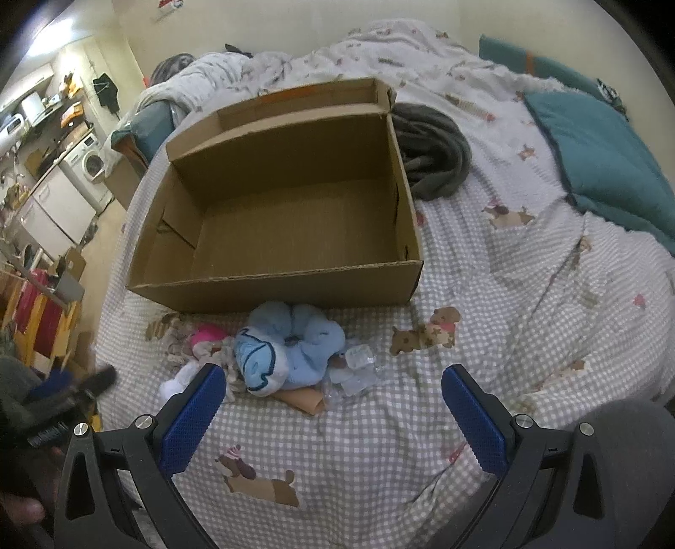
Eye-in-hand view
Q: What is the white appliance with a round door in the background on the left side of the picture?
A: A washing machine
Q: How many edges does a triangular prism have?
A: Nine edges
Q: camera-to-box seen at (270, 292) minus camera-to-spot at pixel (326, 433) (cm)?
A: The box seen at (270, 292) sits 3.7 cm further back.
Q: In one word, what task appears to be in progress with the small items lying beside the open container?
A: Packing
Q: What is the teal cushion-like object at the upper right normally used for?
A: It is normally used to support the head or body while resting.
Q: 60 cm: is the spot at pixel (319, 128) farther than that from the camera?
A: No.
